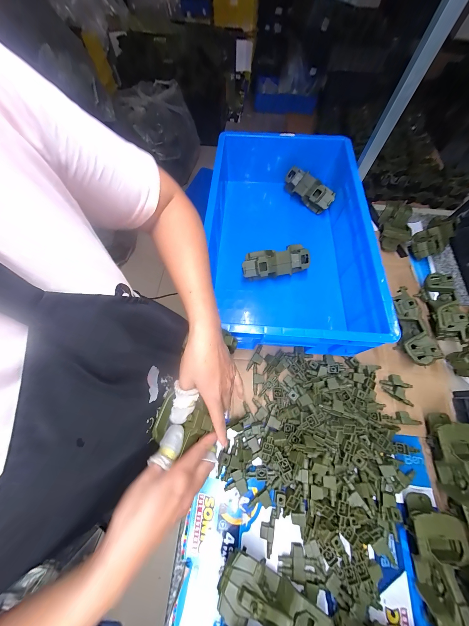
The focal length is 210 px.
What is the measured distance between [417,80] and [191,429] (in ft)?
2.291

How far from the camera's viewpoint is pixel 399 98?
1.419ft

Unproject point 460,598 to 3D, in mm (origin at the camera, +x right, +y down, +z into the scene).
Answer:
(345, 436, 321)

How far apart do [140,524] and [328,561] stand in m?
0.395

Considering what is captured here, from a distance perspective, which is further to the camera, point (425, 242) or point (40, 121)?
point (425, 242)

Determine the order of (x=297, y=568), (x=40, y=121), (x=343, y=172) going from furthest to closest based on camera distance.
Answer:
(x=343, y=172), (x=297, y=568), (x=40, y=121)

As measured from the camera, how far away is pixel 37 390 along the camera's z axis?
0.455ft

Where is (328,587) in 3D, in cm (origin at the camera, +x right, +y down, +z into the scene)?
(15.8, 46.3, 35.5)

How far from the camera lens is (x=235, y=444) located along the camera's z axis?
0.447 m

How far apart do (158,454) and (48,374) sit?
14.8cm

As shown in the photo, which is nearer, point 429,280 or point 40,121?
point 40,121

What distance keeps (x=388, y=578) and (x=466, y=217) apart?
0.896 m

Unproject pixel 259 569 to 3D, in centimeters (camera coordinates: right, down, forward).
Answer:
(3.9, 40.8, 33.4)

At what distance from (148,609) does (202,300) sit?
126.8cm

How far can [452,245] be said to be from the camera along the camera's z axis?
0.659m

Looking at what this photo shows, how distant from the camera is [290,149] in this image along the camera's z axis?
66.1 centimetres

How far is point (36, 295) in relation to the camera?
13.4cm

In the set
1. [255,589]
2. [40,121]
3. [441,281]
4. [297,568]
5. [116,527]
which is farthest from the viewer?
[441,281]

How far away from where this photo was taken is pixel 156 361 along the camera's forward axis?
0.860 feet

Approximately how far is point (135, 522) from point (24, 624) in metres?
0.086

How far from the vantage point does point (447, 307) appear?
1.670 feet

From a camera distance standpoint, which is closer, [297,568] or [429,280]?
[297,568]

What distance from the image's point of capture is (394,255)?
644mm
